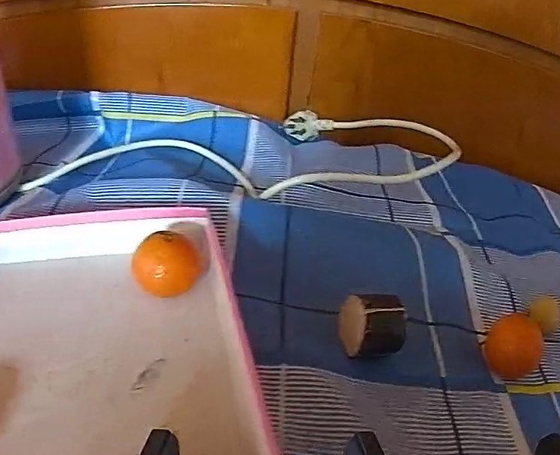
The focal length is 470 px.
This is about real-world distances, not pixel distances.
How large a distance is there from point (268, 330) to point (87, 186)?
19.3cm

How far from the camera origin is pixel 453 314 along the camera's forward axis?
0.291 meters

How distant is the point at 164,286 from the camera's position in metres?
0.251

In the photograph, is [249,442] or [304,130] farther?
[304,130]

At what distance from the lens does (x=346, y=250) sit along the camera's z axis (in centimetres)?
31.7

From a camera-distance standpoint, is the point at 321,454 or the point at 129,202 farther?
the point at 129,202

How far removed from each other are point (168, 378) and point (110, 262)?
100 millimetres

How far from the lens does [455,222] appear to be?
393mm

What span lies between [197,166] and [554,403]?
345 millimetres

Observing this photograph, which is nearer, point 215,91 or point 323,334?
point 323,334

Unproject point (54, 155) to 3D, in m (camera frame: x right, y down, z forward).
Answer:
(-0.216, -0.078, 0.413)

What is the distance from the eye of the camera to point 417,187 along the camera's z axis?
0.428 metres

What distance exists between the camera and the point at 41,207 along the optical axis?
0.314m

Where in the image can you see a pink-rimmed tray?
(257, 398)

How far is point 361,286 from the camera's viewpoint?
297 mm

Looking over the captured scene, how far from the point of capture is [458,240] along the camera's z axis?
363 mm

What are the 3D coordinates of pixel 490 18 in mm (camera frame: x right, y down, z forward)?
(224, -237, 431)

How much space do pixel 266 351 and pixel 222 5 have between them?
356 millimetres
